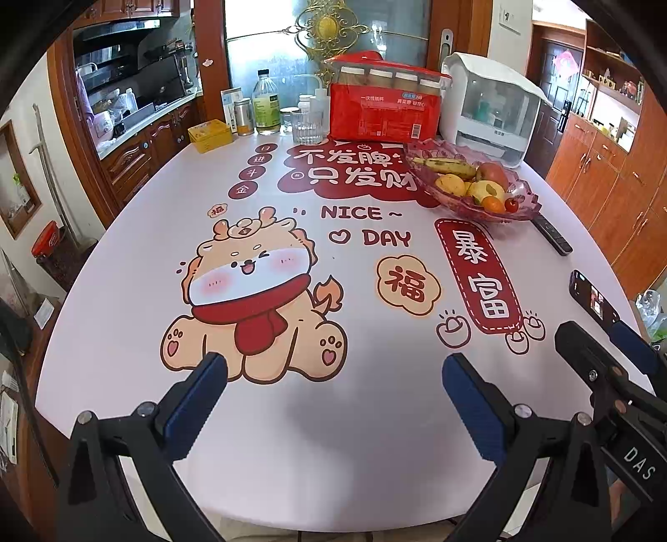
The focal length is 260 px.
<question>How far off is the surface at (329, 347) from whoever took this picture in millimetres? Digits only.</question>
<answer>251</answer>
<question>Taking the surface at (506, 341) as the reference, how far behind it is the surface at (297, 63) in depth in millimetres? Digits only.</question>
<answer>305</answer>
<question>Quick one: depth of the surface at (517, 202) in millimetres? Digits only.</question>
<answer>348</answer>
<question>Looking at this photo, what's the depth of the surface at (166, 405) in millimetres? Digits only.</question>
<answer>67</answer>
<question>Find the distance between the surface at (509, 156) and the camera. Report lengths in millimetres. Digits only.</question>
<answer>552</answer>
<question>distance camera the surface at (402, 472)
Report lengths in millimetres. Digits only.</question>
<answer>175</answer>
